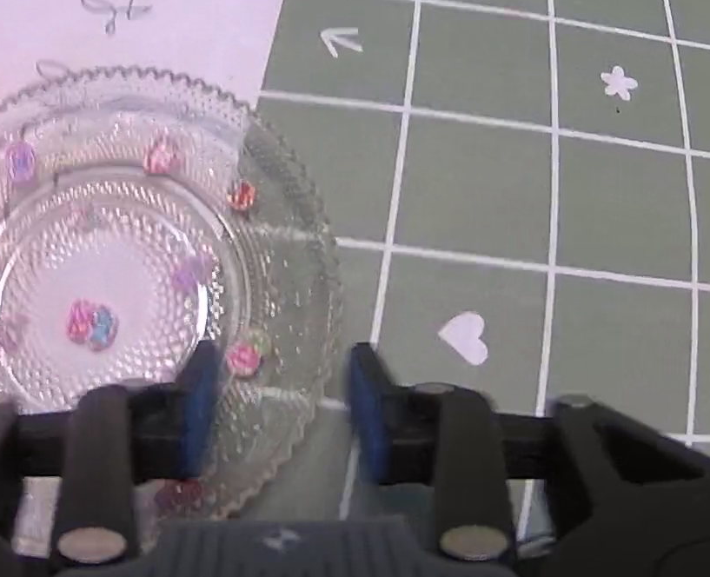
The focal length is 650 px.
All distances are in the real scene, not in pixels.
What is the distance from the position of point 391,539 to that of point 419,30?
190 millimetres

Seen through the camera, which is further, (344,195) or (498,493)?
(344,195)

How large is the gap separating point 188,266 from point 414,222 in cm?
6.8

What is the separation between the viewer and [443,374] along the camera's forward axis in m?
0.181

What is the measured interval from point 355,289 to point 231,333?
4.0cm

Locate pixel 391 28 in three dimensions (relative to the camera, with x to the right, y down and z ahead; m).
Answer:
(0.014, -0.089, 0.213)

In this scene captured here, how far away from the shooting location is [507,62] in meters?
0.209

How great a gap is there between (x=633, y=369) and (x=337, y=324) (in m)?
0.089

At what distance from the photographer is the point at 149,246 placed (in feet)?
0.560

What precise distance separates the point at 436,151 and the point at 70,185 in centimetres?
11.1

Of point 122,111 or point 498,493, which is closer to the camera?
point 498,493

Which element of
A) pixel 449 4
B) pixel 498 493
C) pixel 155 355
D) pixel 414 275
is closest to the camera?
pixel 498 493

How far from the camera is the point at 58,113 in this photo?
17.6 cm

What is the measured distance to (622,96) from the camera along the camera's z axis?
20.5cm

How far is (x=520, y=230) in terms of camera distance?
0.192 meters

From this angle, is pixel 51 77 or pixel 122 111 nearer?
pixel 122 111

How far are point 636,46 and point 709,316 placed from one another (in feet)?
0.330

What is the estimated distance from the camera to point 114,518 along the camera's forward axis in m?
0.062

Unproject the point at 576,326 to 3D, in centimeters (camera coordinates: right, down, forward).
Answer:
(6.5, 1.2, 18.5)

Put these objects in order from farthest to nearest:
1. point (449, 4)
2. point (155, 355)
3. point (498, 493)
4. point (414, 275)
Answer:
point (449, 4), point (414, 275), point (155, 355), point (498, 493)

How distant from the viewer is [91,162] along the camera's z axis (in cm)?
17.3

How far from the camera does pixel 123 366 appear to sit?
16.4cm

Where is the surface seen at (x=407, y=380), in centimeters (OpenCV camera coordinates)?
(1.5, 2.6, 18.1)
